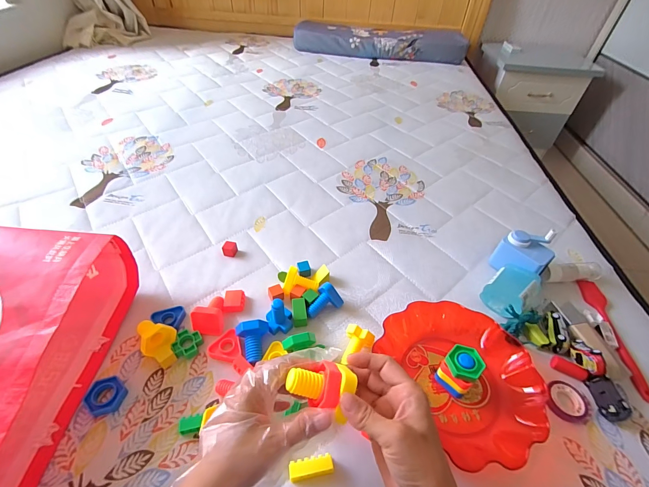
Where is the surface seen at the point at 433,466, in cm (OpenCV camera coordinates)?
(8.1, 16.6, 23.4)

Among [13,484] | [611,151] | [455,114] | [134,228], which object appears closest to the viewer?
[13,484]

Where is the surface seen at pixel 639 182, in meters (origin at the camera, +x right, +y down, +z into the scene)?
(1.241, -0.241, 1.239)

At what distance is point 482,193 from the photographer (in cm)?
72.8

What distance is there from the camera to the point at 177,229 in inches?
24.03

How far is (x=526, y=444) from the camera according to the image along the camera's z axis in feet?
1.125

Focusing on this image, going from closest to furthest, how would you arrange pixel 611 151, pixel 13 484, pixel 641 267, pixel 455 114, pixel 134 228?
pixel 13 484 < pixel 134 228 < pixel 455 114 < pixel 641 267 < pixel 611 151

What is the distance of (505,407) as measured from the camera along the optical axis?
1.314ft

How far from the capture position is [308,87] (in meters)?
1.096

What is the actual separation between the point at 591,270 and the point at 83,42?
1.735 metres

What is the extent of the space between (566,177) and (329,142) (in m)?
1.394

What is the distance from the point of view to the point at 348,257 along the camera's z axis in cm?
57.9

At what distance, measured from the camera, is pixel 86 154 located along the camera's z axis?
74.2cm

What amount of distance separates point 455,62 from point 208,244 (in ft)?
4.085

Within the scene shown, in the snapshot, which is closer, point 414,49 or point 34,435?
point 34,435

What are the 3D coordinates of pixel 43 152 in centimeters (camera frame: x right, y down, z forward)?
(-65.2, -21.2, 72.8)

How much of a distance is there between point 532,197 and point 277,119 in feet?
2.282

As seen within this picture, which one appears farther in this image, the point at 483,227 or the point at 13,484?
the point at 483,227

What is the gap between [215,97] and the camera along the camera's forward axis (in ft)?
3.283

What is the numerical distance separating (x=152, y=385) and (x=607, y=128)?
186.3cm

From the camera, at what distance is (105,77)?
1039 millimetres

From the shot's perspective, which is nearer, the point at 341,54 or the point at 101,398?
the point at 101,398

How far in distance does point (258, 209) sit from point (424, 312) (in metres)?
0.387
